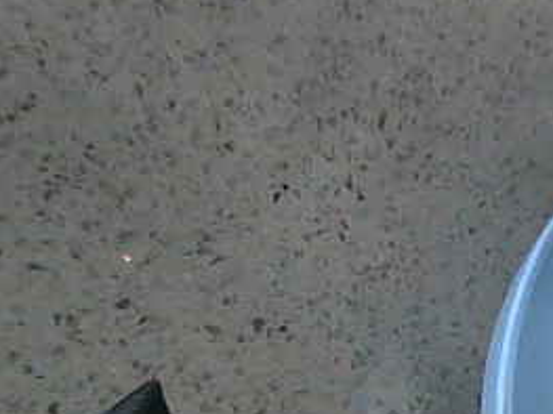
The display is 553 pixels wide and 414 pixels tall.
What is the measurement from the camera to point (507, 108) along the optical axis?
0.733 ft

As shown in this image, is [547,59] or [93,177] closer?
[93,177]

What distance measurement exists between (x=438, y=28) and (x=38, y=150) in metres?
0.106

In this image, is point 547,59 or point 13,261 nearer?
point 13,261

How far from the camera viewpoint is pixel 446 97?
221 mm

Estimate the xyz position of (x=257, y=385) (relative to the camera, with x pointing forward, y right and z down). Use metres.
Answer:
(0.192, -0.004, 0.040)

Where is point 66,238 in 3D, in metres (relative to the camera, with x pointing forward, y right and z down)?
(0.198, -0.045, 0.007)

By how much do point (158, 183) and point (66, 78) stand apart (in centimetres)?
3.3

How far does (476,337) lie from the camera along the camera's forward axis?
20.2 centimetres

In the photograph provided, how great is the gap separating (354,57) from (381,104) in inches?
0.56

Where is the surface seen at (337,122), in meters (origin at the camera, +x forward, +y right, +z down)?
(0.215, 0.016, -0.021)

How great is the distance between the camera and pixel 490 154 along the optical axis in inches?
8.60

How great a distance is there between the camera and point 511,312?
143 millimetres

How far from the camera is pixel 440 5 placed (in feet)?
0.755

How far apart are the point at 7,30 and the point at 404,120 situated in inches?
3.81

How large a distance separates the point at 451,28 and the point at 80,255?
0.113 m

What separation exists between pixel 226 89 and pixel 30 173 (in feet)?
0.161

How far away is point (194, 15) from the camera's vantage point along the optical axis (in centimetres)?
21.9

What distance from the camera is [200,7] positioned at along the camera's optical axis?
0.723 ft

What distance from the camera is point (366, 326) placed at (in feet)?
0.655
